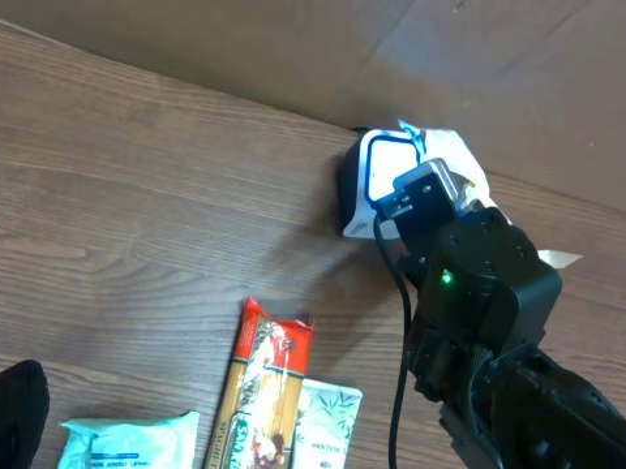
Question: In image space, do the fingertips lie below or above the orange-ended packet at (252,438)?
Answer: above

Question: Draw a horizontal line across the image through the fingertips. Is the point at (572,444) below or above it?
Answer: below

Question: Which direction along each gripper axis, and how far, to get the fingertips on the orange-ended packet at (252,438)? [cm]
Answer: 1 left, 30 down and 22 forward

